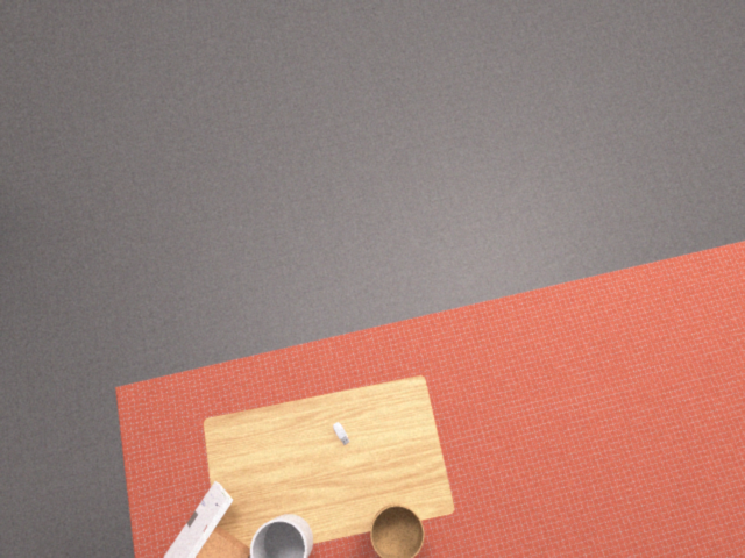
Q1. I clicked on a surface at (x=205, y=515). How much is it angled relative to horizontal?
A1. 55 degrees

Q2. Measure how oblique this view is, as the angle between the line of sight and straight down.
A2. 18 degrees

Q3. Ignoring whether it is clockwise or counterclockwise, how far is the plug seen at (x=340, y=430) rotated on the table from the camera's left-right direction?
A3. 58 degrees

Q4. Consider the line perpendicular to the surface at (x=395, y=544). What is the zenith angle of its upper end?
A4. 0 degrees

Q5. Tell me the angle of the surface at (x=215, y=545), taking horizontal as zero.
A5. 0 degrees

